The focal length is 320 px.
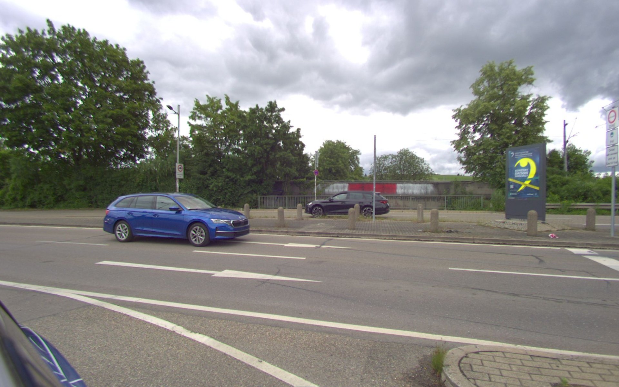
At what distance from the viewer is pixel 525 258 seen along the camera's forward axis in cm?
705

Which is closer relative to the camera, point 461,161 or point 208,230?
point 208,230

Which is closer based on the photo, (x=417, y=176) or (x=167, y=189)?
(x=167, y=189)

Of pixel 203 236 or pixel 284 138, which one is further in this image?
pixel 284 138

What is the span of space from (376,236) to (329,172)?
37.1 meters

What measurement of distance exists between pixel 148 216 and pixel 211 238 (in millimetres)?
2102

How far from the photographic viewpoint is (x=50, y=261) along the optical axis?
6.94 metres

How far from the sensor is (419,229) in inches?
442

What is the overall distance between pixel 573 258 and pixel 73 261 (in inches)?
425

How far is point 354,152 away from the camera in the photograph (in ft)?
175

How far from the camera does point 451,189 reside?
28.7 m

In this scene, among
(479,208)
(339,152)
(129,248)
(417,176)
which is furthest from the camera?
(417,176)

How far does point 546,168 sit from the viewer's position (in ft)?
36.1

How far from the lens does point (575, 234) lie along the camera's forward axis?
9.51m

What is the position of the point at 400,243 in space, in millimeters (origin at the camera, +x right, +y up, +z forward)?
(2709, -1410, 9092)

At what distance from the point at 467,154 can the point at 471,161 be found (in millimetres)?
1073

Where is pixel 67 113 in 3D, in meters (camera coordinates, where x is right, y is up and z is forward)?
(-19.76, 6.42, 26.77)

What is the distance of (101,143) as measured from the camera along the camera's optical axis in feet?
89.6

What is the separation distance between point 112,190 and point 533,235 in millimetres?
31258

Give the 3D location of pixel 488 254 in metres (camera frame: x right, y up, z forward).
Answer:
(4.31, -1.41, 7.53)

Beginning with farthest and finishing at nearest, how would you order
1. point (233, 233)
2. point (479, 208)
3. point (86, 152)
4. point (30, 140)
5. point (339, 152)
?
point (339, 152) → point (86, 152) → point (30, 140) → point (479, 208) → point (233, 233)

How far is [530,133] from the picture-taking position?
21.4 m

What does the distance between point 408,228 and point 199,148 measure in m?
20.2
